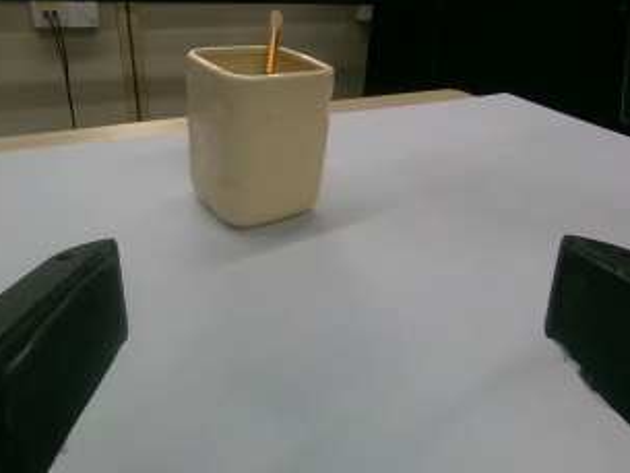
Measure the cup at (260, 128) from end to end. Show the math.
True size ≈ 13.6 cm
Opposite edges: (260, 46), (260, 224)
Size in the image = 224 - 46 = 178 px
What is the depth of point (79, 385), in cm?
7.1
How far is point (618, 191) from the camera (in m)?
0.43
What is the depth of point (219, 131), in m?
0.29
